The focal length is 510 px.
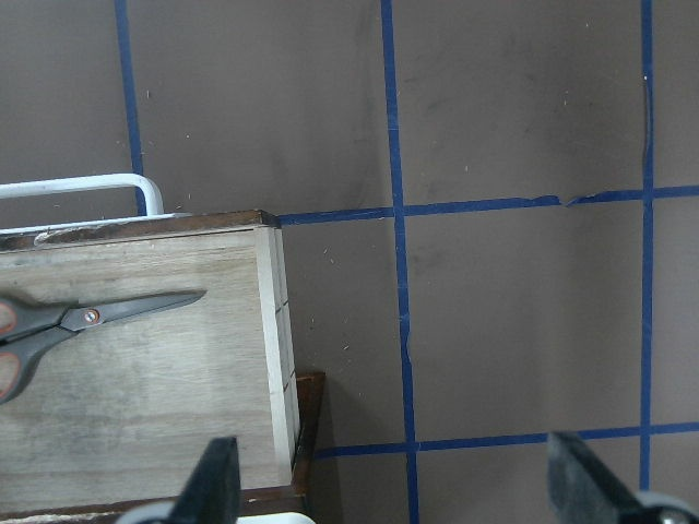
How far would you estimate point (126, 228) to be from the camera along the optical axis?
0.30m

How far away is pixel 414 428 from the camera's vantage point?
0.51 metres

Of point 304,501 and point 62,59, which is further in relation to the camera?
point 62,59

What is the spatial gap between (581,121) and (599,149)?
31 mm

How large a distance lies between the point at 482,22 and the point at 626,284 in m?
0.28

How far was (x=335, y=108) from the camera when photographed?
0.47 m

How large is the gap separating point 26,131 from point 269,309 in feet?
1.09

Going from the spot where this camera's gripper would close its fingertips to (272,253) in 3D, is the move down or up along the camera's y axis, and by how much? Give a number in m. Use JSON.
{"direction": "up", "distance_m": 0.065}

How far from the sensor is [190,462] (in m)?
0.38

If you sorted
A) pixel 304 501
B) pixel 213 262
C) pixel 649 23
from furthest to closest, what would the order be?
pixel 649 23 > pixel 213 262 > pixel 304 501

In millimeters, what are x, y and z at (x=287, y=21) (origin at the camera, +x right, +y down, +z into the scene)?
(-58, -222, 463)

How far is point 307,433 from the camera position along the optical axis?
36.7cm

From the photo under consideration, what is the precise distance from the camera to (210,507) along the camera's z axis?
0.387 ft

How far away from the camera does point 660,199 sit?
1.589 ft

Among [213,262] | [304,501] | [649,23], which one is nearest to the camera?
[304,501]

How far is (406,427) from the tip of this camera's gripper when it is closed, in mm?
371

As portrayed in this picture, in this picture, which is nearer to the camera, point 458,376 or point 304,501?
point 304,501

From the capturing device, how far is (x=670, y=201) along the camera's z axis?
484 millimetres

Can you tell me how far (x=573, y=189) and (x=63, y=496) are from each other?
0.51 metres

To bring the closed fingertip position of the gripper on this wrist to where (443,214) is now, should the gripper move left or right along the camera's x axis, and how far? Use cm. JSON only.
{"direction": "right", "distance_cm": 7.7}

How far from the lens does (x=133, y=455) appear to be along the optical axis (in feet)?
1.24

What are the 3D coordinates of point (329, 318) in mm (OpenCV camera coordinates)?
(-21, 53, 499)

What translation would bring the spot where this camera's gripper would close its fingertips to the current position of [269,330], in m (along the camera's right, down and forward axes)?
(-0.065, -0.015, 0.166)

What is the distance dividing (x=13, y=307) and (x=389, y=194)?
1.049 ft

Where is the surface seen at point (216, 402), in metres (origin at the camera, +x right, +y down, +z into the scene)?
(-0.099, 0.103, 0.377)

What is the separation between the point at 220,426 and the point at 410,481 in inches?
9.33

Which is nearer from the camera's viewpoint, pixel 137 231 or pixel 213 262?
pixel 137 231
